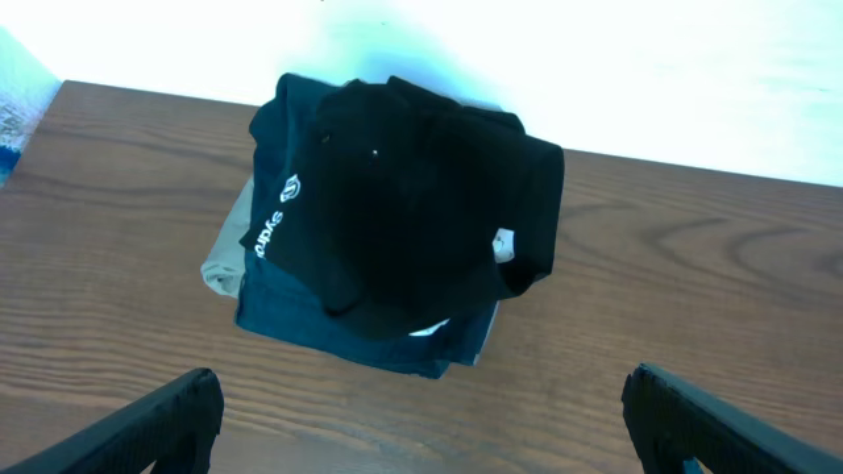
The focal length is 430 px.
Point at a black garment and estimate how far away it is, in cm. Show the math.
Pixel: (419, 173)
Edges: (297, 147), (534, 280)
Apparent span = sqrt((534 - 297)**2 + (280 - 147)**2) = 272 px
True span ~ 22.4 cm
Distance from the camera = focal length * true span / apparent span = 430 * 22.4 / 272 = 35.4 cm
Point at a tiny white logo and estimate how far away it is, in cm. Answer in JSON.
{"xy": [291, 188], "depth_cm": 33.4}
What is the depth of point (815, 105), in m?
0.405
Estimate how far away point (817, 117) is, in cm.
41.9
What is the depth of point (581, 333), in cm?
43.6
